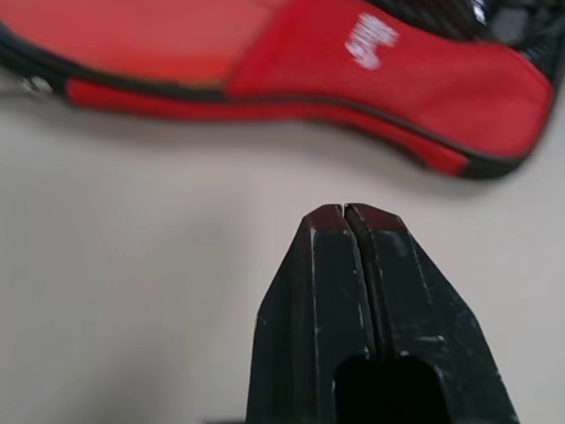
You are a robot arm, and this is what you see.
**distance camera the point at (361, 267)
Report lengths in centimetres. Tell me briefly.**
The camera is separated from the point at (361, 267) by 7.0cm.

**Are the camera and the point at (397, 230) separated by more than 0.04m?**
yes

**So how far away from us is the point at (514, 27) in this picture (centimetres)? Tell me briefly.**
The point at (514, 27) has a depth from the camera of 20.5cm.

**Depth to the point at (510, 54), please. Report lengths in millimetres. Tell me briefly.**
From the viewpoint of this photo, the point at (510, 54) is 198mm away.

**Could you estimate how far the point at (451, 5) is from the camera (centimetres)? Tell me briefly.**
Along the camera's viewing axis, the point at (451, 5) is 20.5cm out.

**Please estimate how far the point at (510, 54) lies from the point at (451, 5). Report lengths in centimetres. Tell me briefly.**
The real-world distance between the point at (510, 54) and the point at (451, 5) is approximately 3.2cm.

